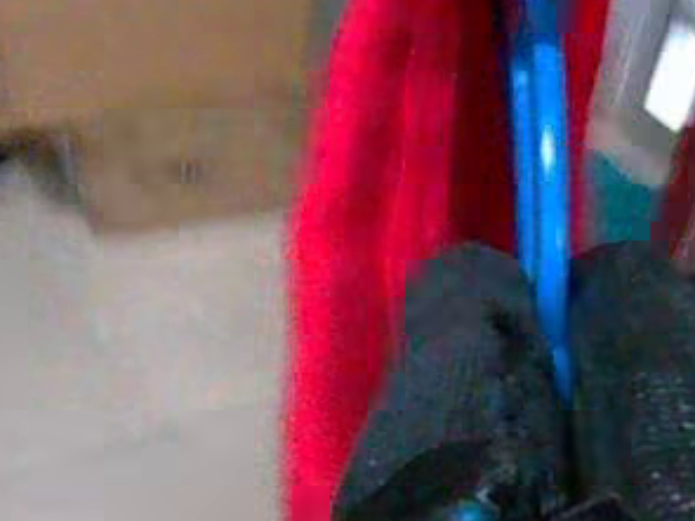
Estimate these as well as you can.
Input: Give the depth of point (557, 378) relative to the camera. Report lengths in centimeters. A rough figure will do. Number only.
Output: 8
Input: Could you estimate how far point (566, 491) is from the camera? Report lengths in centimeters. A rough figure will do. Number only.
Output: 7
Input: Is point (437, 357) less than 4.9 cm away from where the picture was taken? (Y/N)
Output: N
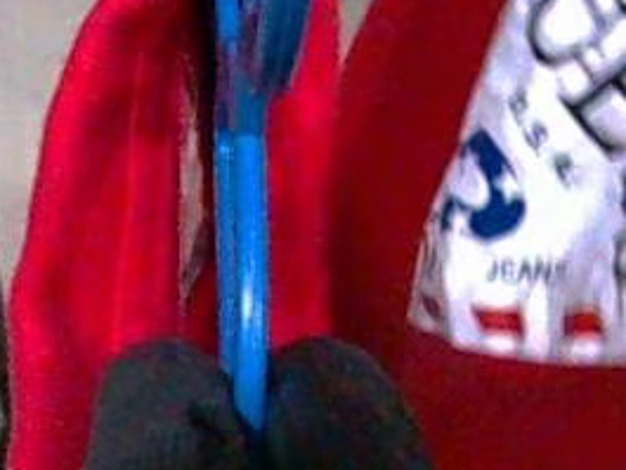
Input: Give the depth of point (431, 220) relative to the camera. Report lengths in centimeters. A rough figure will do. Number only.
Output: 43
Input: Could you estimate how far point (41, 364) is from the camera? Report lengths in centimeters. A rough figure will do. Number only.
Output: 13
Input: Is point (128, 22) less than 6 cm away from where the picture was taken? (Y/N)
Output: N
